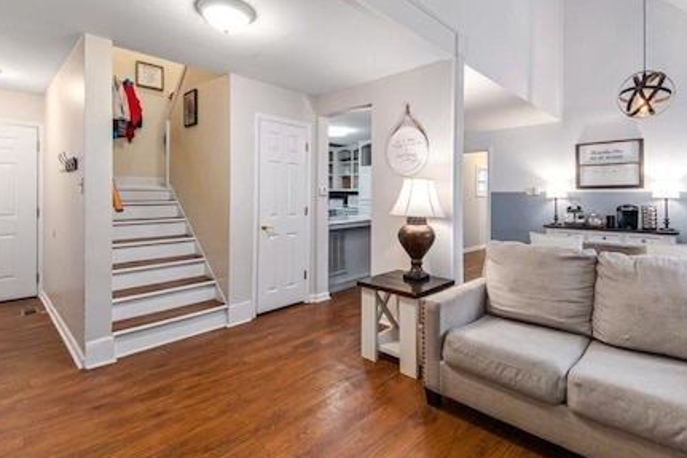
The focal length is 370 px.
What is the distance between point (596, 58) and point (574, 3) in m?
0.90

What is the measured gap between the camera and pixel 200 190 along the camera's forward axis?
397 centimetres

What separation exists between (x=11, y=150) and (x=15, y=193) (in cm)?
47

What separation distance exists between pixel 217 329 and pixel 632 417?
9.81ft

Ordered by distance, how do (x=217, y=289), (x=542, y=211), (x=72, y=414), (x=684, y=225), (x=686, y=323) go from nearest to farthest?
1. (x=686, y=323)
2. (x=72, y=414)
3. (x=217, y=289)
4. (x=684, y=225)
5. (x=542, y=211)

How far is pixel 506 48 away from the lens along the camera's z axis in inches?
140

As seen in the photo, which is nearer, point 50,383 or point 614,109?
point 50,383

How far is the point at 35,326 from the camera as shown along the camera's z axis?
3538 millimetres

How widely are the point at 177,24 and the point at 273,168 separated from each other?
1.56m

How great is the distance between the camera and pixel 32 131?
166 inches

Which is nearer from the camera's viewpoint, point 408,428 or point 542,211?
point 408,428

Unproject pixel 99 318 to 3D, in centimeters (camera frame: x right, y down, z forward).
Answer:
(-170, 61, 276)

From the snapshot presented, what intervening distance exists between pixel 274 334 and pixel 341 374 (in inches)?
35.5

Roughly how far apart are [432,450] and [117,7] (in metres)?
2.97

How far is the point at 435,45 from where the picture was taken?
2555 mm

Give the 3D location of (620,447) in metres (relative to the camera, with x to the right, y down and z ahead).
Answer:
(1.13, 0.87, 1.50)

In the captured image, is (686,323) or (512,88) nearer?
(686,323)

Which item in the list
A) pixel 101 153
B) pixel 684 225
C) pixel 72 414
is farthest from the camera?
pixel 684 225

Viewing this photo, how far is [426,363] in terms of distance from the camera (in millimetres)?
2138

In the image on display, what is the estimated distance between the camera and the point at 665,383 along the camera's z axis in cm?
147

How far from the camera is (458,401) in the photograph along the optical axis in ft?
6.84

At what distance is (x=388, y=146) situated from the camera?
10.5 feet

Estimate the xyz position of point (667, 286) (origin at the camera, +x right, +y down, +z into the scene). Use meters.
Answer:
(1.59, 0.27, 1.72)
